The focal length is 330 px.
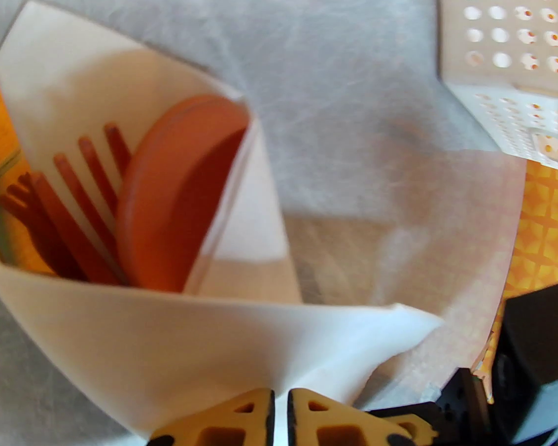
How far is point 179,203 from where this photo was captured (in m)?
0.067

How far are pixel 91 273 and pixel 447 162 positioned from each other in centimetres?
18.5

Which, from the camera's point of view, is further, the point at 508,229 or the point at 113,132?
the point at 508,229

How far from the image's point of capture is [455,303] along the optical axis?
25.1 centimetres

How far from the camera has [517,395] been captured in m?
0.076

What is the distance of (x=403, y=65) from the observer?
12.6 cm

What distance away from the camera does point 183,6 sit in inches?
2.50

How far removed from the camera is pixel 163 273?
0.218ft

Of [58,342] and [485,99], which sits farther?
[485,99]

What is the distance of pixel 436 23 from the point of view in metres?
0.142

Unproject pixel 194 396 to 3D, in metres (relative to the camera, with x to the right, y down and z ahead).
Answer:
(-0.022, 0.045, 0.075)

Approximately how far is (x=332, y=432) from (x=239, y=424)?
22 millimetres

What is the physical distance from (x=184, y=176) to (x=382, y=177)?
3.47 inches

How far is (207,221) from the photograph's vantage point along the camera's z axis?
2.86 inches

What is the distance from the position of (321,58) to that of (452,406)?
16.9 cm

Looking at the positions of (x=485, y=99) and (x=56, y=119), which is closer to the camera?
(x=56, y=119)

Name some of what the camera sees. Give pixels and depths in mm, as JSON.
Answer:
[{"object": "reddish-brown round-bowled plastic spoon", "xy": [176, 192], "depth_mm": 66}, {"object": "slim orange fork", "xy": [81, 192], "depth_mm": 58}, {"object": "thin white paper napkin", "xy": [151, 342], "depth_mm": 64}]

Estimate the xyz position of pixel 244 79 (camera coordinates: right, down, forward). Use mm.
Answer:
(-9, -37, 80)
